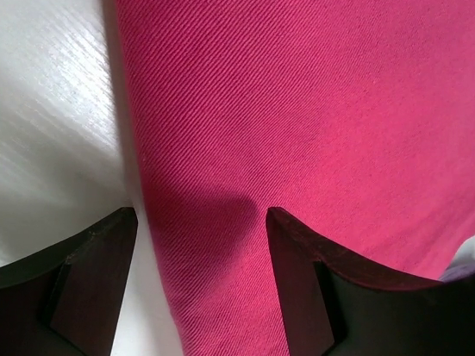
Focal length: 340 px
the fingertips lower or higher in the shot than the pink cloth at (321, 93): lower
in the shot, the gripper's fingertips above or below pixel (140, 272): above
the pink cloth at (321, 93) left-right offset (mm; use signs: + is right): 56
